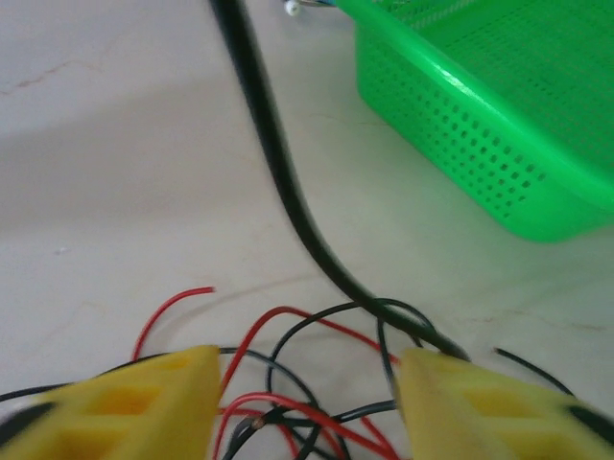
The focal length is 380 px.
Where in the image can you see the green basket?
(481, 126)

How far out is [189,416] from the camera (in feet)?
0.237

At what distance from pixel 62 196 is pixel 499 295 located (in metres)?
0.289

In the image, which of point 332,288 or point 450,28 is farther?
point 450,28

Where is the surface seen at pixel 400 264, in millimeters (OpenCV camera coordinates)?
(60, 22, 236)

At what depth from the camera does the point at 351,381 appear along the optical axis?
0.201 m

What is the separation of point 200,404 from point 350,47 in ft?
1.094

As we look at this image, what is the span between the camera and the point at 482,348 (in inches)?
8.36

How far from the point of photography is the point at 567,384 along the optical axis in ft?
0.670

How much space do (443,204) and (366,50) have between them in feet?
0.380

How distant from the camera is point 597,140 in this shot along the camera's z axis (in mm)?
285

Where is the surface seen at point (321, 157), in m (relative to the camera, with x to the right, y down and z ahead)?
(0.012, -0.053, 0.274)

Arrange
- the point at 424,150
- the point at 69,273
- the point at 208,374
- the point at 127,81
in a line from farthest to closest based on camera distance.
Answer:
the point at 127,81 → the point at 424,150 → the point at 69,273 → the point at 208,374

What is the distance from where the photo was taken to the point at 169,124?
28.5cm

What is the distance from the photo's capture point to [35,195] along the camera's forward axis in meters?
0.250

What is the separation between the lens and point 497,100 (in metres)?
0.170

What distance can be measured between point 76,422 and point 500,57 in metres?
0.388

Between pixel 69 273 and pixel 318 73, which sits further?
pixel 318 73
